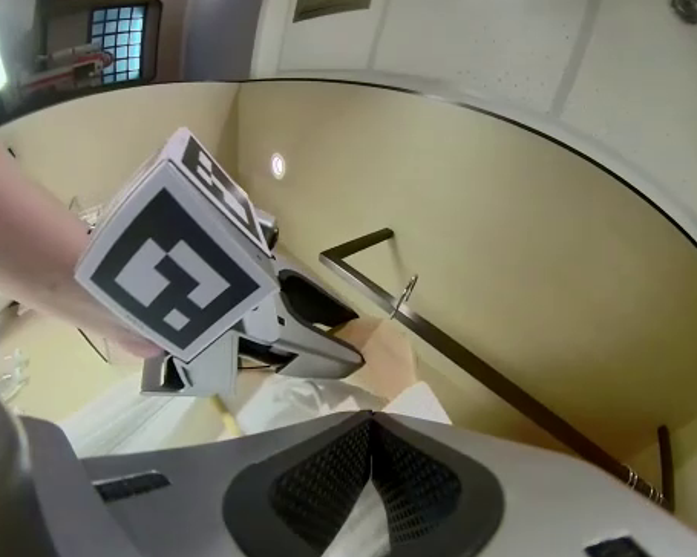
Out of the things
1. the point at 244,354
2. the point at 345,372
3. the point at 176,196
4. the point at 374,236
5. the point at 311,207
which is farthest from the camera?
the point at 311,207

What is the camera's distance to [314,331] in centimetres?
15.5

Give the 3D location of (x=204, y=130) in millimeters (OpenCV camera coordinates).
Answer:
(-608, -615, 815)

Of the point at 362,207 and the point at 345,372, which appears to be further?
the point at 362,207

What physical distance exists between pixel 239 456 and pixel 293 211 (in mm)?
786

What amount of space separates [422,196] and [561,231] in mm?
278

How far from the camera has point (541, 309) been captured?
36.0 centimetres

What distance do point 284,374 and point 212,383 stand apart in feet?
0.162

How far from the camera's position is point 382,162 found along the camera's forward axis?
0.496m

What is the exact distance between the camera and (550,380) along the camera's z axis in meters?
0.374

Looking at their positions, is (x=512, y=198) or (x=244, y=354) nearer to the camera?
(x=244, y=354)

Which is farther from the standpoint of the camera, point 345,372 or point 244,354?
point 345,372

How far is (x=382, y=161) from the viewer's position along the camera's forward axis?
1.622 feet

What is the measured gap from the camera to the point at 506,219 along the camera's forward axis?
0.362 metres

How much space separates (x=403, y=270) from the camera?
560 millimetres

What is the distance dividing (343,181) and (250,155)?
516 mm

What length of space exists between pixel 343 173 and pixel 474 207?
339 mm

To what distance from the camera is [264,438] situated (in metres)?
0.075

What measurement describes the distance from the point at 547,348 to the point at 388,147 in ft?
1.816

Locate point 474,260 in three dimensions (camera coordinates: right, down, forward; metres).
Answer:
(0.255, -0.038, 0.431)

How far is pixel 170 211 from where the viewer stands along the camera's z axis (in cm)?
6.3

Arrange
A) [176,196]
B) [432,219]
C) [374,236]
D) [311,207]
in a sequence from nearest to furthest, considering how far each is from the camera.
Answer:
[176,196] → [432,219] → [374,236] → [311,207]

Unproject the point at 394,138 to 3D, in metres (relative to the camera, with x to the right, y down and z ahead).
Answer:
(0.093, -0.303, 0.453)
